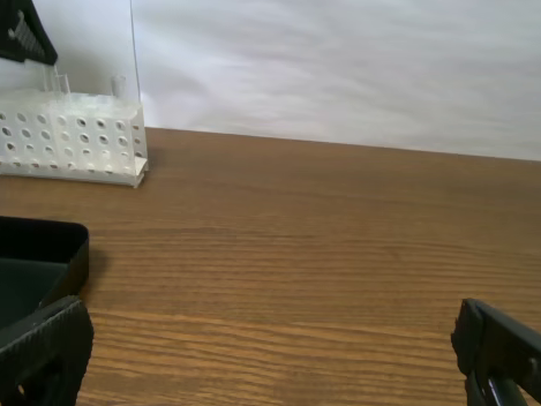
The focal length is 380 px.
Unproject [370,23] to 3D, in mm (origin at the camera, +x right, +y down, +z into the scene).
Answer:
(142, -253, 529)

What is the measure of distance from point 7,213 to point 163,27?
1.064 ft

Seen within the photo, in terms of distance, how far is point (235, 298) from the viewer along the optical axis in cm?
32.4

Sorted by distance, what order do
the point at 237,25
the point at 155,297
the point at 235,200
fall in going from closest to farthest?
1. the point at 155,297
2. the point at 235,200
3. the point at 237,25

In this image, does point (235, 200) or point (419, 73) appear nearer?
point (235, 200)

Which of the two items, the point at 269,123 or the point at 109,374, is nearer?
the point at 109,374

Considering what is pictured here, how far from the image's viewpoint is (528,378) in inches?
2.60

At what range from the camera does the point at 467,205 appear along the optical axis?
0.489 m

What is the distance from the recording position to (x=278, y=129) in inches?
24.38

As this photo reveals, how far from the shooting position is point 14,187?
43.8 centimetres

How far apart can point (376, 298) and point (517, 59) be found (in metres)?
0.452

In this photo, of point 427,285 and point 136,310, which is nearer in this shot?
point 136,310

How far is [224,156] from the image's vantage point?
1.812ft

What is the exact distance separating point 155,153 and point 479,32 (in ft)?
1.615

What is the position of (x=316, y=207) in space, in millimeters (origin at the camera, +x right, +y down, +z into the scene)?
(56, 5, 457)

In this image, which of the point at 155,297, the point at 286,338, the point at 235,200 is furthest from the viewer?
the point at 235,200

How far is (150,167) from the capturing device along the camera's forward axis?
19.87 inches

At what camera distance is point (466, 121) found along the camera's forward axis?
60.2 centimetres

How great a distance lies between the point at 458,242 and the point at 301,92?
31.8cm

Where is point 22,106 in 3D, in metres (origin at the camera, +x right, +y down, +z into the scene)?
(-0.276, -0.107, 0.418)

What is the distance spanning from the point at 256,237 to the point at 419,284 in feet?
0.550

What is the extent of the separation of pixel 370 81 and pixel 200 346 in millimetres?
462

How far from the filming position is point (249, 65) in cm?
56.5
